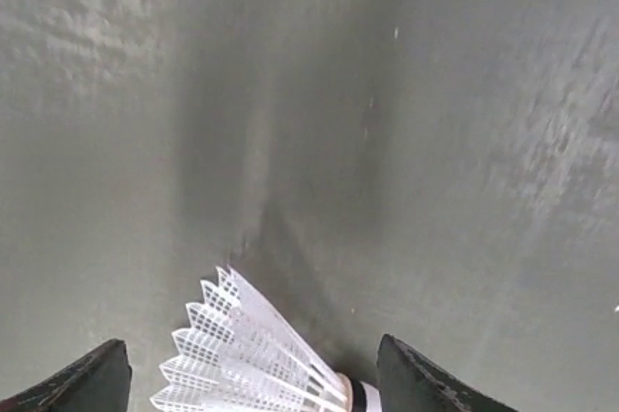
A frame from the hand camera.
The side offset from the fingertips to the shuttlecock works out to 1 millimeter left.
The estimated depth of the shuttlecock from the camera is 180 millimeters.
